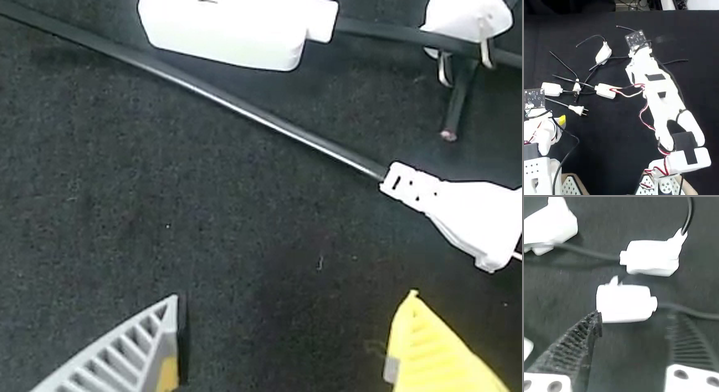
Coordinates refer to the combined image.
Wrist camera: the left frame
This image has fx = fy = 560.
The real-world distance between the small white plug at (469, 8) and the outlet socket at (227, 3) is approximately 2.7 inches.
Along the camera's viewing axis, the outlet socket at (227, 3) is 6.5 inches out.
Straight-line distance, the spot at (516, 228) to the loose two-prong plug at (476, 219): 0.4 inches.
